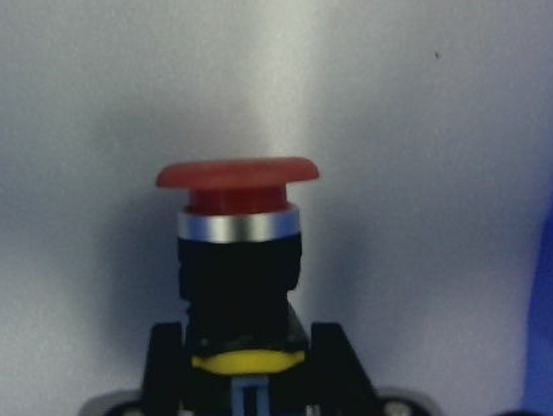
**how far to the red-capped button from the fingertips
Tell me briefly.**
Approximately 2.0 inches.

